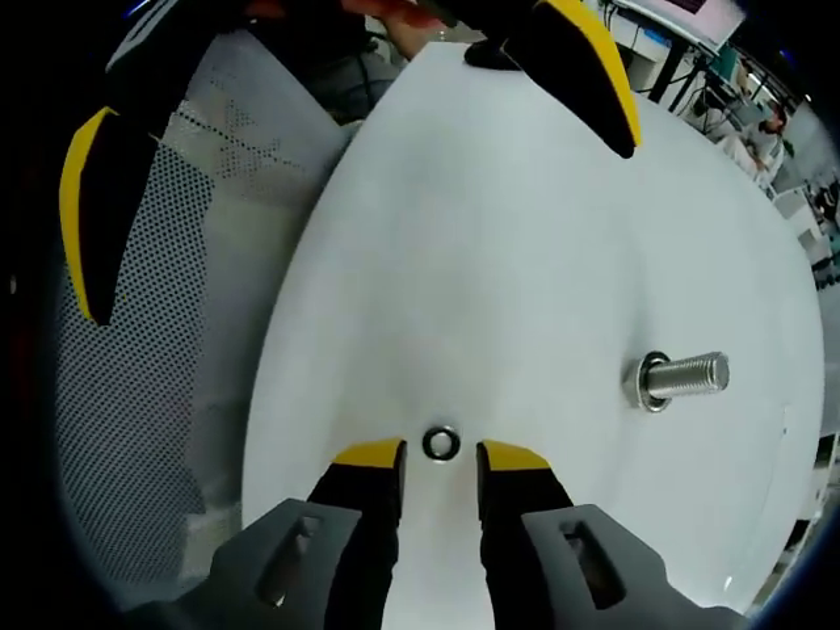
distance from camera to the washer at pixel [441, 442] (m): 0.129
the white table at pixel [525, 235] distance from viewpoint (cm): 15.7
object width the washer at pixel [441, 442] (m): 0.019
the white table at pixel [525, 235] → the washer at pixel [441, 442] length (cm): 12.7
